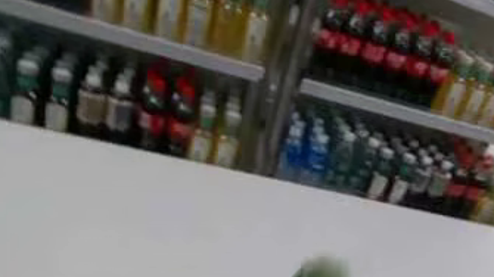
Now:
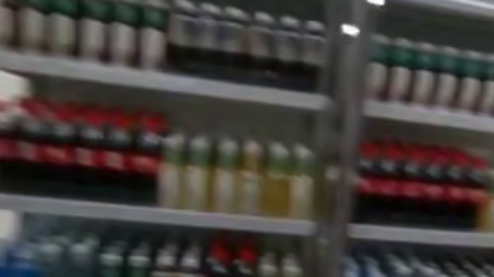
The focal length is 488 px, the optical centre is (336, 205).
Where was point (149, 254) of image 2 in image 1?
[75, 69]
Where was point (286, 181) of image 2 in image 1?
[240, 16]
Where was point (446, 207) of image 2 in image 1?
[404, 79]
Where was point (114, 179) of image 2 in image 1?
out of view
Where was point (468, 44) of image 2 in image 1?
out of view
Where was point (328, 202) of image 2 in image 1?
[281, 48]
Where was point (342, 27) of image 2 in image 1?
out of view
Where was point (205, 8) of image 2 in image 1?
out of view
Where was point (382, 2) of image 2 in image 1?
out of view
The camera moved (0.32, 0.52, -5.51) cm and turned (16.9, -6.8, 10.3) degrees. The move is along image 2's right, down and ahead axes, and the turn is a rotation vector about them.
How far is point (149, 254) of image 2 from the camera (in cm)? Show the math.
In image 1: (75, 69)
Lens distortion: small
With the camera's turn undone = (75, 69) rotated by (-16.9, 6.8, -10.3) degrees = (144, 259)
Parallax in x = 144 - 149 = -5 px, too small to triangulate
Estimated depth ≈ 142.7 cm
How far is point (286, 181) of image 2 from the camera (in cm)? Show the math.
In image 1: (240, 16)
Lens distortion: small
With the camera's turn undone = (240, 16) rotated by (-16.9, 6.8, -10.3) degrees = (286, 183)
Parallax in y = 183 - 181 = 2 px, too small to triangulate
Estimated depth ≈ 141.8 cm
